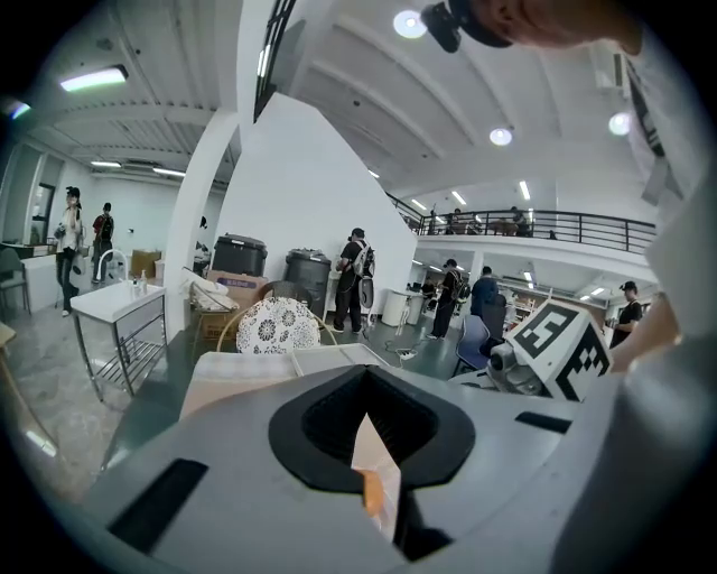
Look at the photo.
Q1. From the viewpoint of this shot, is the surface at (409, 170) under 10 meters away?
A1. yes

Q2. From the viewpoint of this shot, is the surface at (332, 209) under 3 meters away?
A2. yes

Q3. From the viewpoint of this shot, is the surface at (306, 316) under 2 meters away?
A3. yes

Q4. From the viewpoint of this shot, is the surface at (459, 225) under 8 meters away?
A4. yes

Q5. From the viewpoint of this shot, is the surface at (331, 161) under 4.6 meters away?
A5. yes

Q6. From the viewpoint of this shot, is the surface at (314, 211) under 4.7 meters away?
A6. yes

Q7. please estimate depth for the surface at (399, 342)
Use meters.
A7. 2.66

Q8. Using depth, how far is the surface at (332, 209) from the surface at (314, 211) in meters?
A8. 0.31

